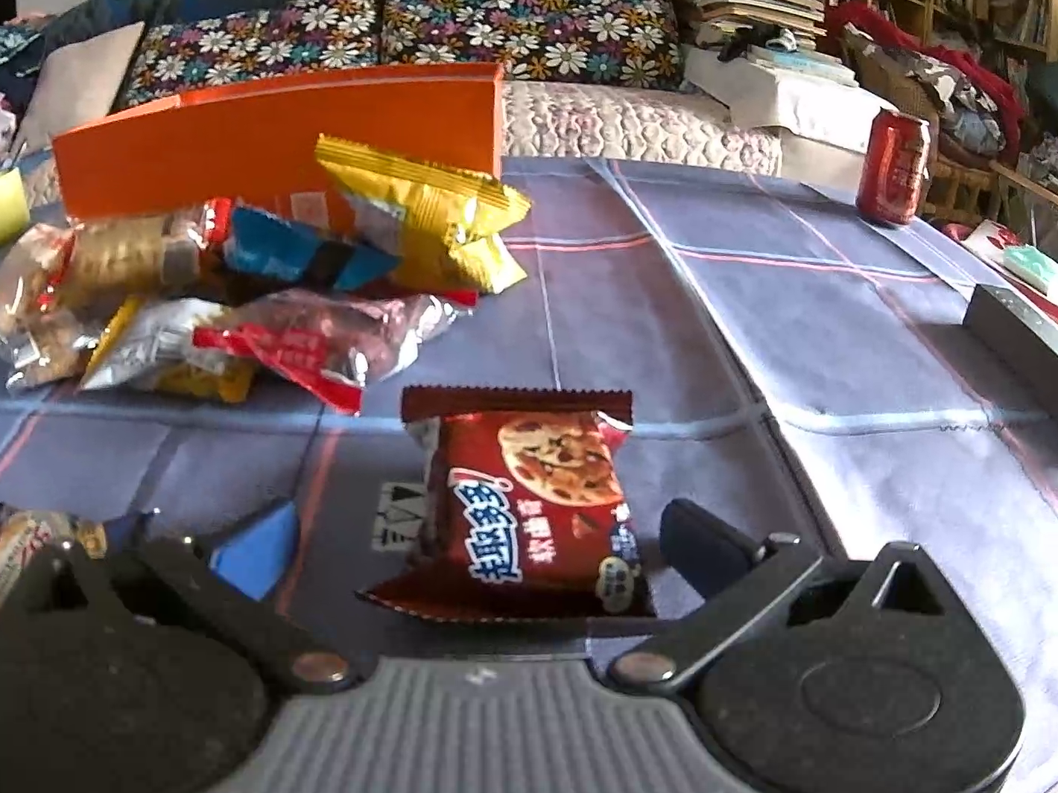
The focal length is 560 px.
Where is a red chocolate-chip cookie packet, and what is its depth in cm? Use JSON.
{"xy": [524, 532], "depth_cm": 11.0}
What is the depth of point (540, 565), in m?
0.103
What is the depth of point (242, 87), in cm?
39.1
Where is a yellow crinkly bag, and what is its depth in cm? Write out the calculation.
Location: (436, 217)
Endpoints: (402, 285), (432, 163)
Size in the image = sqrt((432 - 402)^2 + (285 - 163)^2) = 126 px
True size: about 5.0 cm
Distance = focal length * true size / size in the image = 560 * 5.0 / 126 = 22.2 cm
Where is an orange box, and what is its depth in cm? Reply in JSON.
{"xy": [246, 139], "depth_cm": 25.7}
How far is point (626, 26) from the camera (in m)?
1.164
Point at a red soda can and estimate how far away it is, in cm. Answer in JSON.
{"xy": [887, 193], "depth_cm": 41.0}
